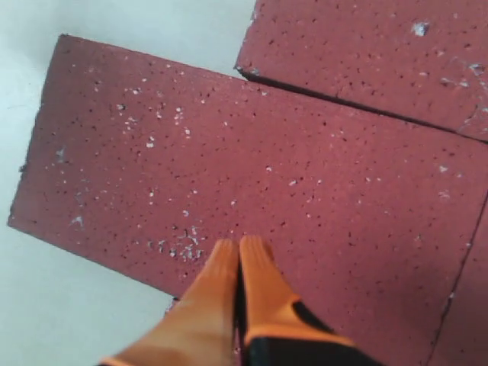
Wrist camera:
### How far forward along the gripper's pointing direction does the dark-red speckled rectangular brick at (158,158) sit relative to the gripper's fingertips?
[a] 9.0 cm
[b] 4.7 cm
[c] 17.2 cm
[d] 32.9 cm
a

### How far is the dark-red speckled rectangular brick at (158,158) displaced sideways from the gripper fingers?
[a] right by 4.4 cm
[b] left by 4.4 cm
b

